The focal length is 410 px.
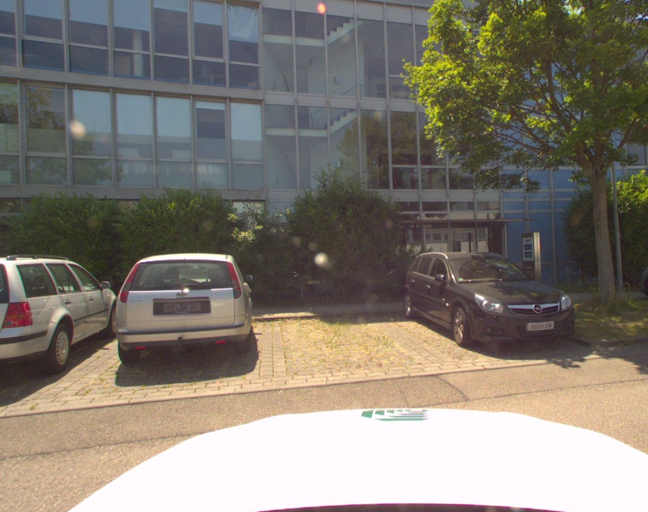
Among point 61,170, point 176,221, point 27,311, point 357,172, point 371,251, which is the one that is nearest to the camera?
point 27,311

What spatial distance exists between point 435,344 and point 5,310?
5.43m

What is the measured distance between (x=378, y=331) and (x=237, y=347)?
2.69 meters

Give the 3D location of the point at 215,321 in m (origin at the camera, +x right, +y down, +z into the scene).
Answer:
(-1.37, 0.85, 5.76)

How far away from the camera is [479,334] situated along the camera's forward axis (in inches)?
227

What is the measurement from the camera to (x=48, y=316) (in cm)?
541

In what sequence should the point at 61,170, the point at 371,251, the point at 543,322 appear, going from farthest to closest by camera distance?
the point at 61,170
the point at 371,251
the point at 543,322

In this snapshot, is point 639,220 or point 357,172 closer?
point 639,220

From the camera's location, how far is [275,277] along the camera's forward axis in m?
11.6

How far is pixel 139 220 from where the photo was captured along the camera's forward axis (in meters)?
11.2

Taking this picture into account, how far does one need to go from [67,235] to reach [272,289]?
508 centimetres

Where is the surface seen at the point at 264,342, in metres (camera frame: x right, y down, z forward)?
(-0.95, 1.44, 7.23)

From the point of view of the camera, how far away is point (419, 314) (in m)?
8.88

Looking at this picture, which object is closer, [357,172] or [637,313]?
[637,313]

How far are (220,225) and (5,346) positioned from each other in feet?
22.0

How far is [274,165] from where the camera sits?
55.4 feet

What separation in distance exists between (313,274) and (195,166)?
646 cm

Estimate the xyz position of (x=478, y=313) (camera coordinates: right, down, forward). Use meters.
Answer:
(2.29, 0.85, 5.86)

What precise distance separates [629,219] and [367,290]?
9.14m

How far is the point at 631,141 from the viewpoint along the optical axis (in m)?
8.07

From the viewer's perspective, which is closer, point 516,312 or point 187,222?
point 516,312

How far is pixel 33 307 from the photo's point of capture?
528 cm

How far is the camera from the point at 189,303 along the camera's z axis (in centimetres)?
565
